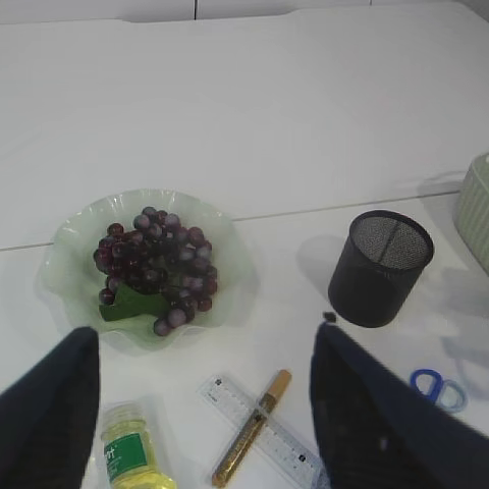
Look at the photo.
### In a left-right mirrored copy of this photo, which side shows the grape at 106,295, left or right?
Right

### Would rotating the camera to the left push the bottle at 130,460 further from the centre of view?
No

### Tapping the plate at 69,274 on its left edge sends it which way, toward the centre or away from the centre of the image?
Toward the centre

